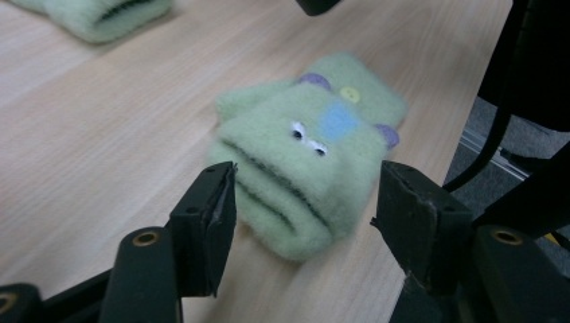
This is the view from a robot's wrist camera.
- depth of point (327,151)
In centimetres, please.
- 12.4 cm
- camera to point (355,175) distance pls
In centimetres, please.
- 11.6 cm
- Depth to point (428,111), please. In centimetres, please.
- 18.7 cm
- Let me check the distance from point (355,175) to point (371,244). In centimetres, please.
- 4.0 cm
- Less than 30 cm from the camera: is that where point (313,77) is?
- Yes
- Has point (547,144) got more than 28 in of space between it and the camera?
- Yes
